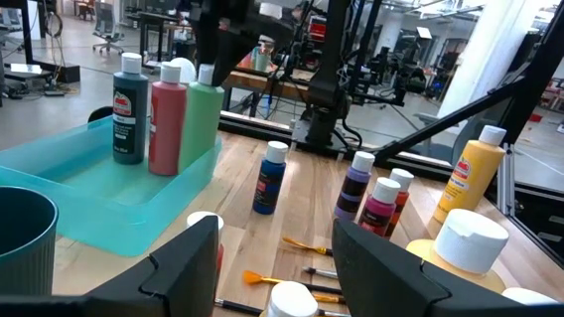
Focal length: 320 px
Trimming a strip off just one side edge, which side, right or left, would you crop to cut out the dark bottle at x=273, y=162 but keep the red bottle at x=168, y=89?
right
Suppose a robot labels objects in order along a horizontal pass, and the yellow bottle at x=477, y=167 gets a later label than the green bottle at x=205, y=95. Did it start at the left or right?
left
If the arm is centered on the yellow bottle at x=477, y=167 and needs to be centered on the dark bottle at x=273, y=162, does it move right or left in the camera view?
left
